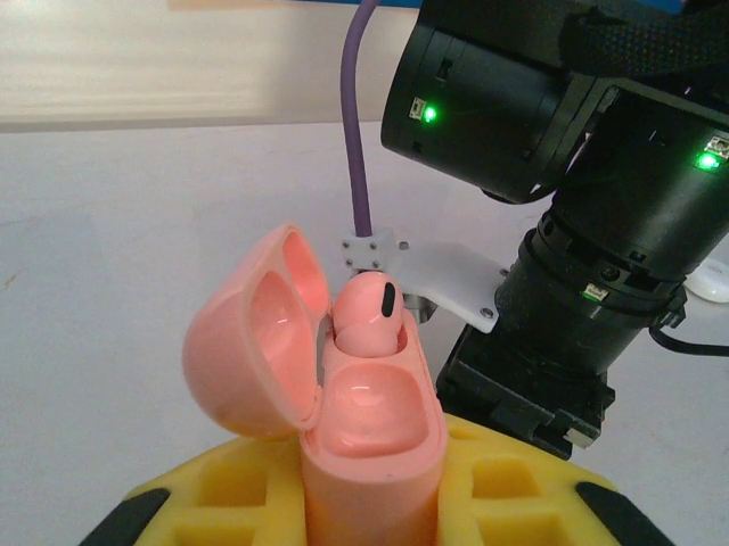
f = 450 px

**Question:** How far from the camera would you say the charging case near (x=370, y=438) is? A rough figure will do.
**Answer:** approx. 3 in

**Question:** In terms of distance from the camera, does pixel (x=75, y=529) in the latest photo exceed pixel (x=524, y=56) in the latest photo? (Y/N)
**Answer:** Y

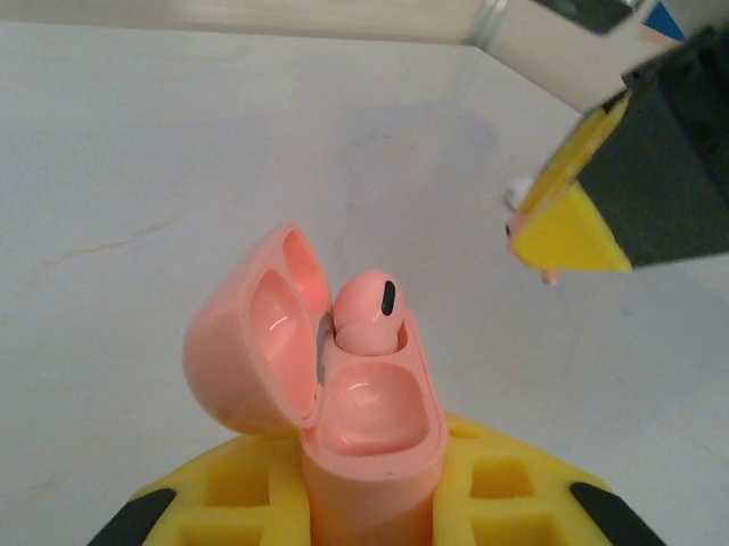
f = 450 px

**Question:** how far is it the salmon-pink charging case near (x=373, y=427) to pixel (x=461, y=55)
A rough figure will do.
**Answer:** approx. 30 in

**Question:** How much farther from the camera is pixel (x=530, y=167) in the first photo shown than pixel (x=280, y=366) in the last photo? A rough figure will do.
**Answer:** 3 in

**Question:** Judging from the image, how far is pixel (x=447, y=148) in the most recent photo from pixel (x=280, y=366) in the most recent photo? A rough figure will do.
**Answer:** approx. 16 in

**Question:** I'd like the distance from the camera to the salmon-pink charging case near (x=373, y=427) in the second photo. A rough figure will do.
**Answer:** approx. 3 in

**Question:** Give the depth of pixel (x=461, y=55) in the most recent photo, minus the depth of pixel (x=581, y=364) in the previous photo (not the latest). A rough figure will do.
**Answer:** 21 in

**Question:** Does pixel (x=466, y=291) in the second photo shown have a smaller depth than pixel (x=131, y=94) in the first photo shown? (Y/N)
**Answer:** Y

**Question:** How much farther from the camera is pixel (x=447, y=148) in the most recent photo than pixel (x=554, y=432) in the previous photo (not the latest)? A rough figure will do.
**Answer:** 11 in

